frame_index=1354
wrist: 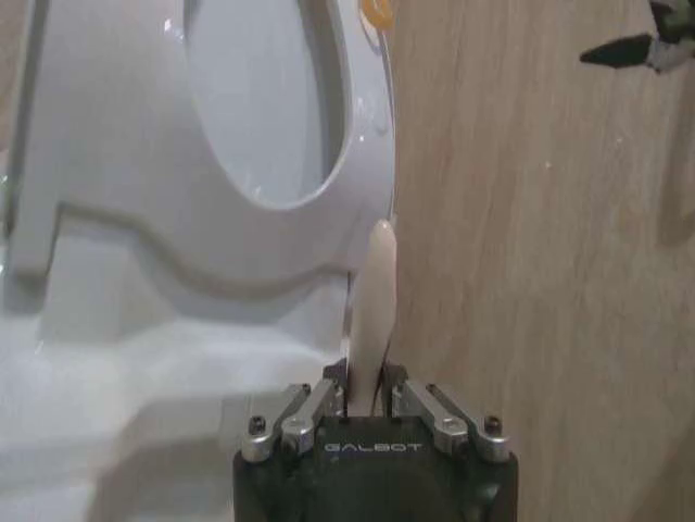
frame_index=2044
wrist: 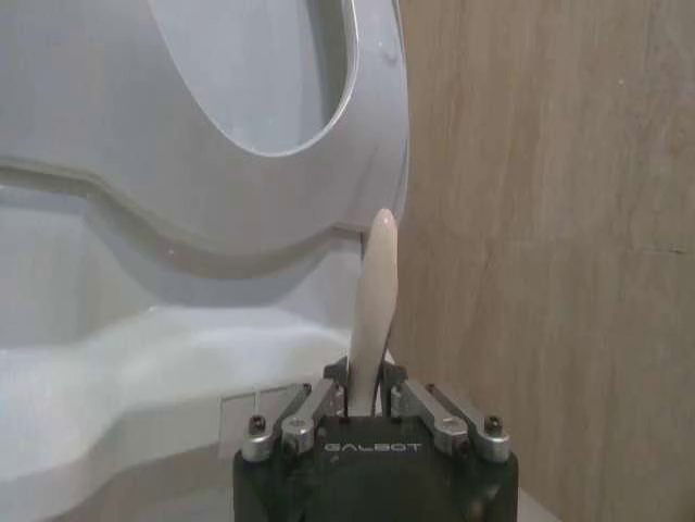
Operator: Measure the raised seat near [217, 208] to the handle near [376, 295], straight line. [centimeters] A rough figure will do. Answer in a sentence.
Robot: The distance from the raised seat near [217, 208] to the handle near [376, 295] is 16 cm.
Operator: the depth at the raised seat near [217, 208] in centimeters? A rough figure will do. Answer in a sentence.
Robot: The range from the camera to the raised seat near [217, 208] is 28 cm.
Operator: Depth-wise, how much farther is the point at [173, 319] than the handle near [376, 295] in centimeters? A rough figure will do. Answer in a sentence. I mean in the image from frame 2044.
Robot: Seen from the camera, the point at [173, 319] lies further off than the handle near [376, 295] by about 10 cm.
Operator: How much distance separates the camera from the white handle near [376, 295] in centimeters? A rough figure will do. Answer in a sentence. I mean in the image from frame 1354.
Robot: The scene depth at the white handle near [376, 295] is 20 cm.
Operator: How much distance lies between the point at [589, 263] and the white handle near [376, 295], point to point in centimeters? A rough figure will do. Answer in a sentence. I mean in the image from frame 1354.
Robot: The direct distance between the point at [589, 263] and the white handle near [376, 295] works out to 55 cm.
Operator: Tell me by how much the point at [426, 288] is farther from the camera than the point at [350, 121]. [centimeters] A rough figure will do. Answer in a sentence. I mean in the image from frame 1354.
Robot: Along the depth axis, the point at [426, 288] lies beyond the point at [350, 121] by 37 cm.
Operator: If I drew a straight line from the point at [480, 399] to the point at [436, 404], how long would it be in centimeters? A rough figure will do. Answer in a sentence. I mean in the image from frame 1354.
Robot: A straight line from the point at [480, 399] to the point at [436, 404] would be 62 cm long.
